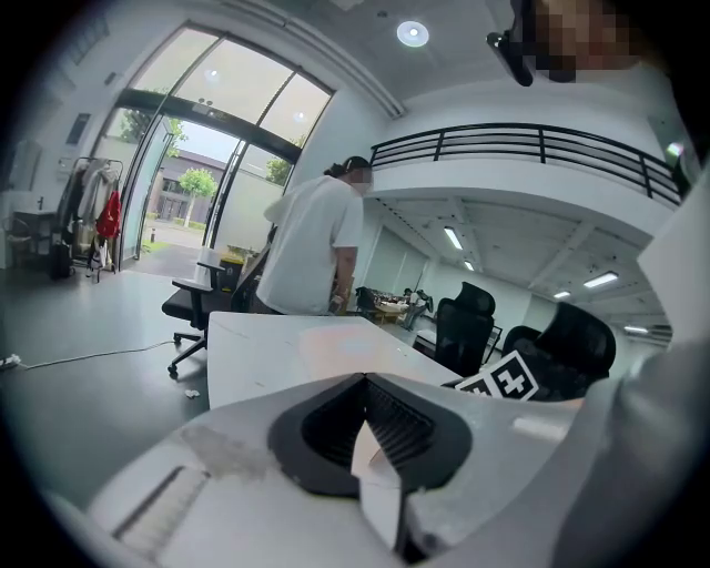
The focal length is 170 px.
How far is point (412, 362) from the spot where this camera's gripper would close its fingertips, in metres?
0.51

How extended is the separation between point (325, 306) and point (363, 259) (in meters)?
3.15

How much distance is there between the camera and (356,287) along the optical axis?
156.18 inches

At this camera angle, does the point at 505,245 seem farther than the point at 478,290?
Yes

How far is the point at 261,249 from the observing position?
103.18 inches

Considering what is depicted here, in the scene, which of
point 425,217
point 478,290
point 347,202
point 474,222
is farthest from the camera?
point 425,217

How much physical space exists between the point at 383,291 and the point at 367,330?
13.275 ft

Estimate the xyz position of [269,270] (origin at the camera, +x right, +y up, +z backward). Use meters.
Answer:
(-0.410, 0.088, -0.696)

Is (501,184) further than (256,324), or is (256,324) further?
(501,184)

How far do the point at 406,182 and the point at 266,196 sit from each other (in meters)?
2.26

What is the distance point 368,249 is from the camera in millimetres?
3850

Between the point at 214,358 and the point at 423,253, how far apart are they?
18.372ft

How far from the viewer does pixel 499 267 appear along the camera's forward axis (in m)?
4.17

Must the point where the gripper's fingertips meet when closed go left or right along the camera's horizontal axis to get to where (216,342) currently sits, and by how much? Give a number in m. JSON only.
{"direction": "left", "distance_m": 0.346}

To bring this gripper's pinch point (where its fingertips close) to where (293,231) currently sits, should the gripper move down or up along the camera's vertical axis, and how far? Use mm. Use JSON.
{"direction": "up", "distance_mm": 303}

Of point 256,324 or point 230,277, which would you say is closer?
point 256,324

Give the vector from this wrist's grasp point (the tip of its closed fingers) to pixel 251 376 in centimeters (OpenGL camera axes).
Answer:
(-22.5, -12.0, -16.7)

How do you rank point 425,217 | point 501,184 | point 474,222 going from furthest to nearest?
1. point 425,217
2. point 474,222
3. point 501,184

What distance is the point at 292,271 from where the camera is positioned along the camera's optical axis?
680mm

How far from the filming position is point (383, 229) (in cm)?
394.8

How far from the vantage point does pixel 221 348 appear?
0.996 ft

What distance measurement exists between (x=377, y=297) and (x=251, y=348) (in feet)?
13.56

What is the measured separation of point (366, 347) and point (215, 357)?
1.448 feet

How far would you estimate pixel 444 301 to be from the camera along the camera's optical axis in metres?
0.95

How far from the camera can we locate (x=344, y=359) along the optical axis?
1.487ft

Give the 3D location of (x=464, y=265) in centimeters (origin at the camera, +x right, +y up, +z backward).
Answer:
(333.8, 77.5, -484.6)

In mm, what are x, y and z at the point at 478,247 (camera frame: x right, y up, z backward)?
(3027, 1073, -3696)
